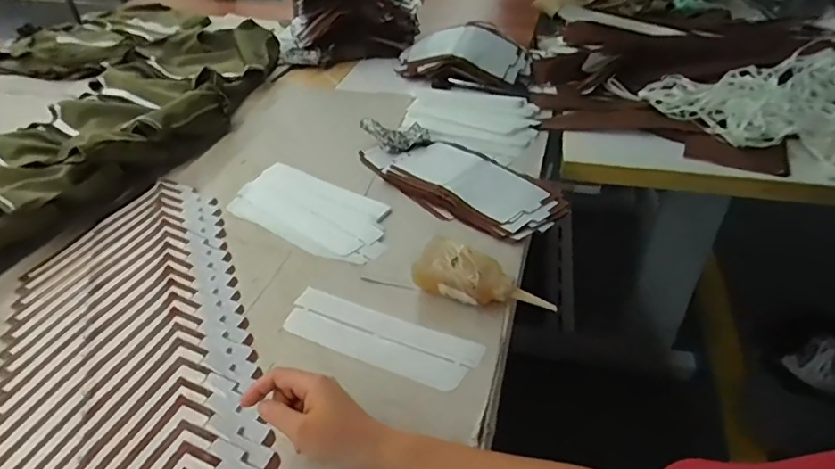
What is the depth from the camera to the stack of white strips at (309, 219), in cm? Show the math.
Opposite edges: (239, 190), (385, 248)
Physical size parallel to the image plane ≈ 22.8 cm
Size in the image = √((385 − 239)² + (248 − 190)²) = 157 px
Focal length ≈ 540 px
Distance = focal length × physical size / size in the image = 540 × 22.8 / 157 = 78.4 cm
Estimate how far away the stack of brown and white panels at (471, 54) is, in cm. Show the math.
Opposite edges: (399, 54), (529, 66)
Physical size parallel to the image plane ≈ 26.9 cm
Size in the image = √((529 − 399)² + (66 − 54)²) = 131 px
Distance = focal length × physical size / size in the image = 540 × 26.9 / 131 = 110.9 cm
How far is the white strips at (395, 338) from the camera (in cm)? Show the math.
Opposite edges: (293, 305), (476, 366)
Physical size parallel to the image plane ≈ 21.1 cm
Size in the image = √((476 − 293)² + (366 − 305)²) = 193 px
Distance = focal length × physical size / size in the image = 540 × 21.1 / 193 = 59.0 cm
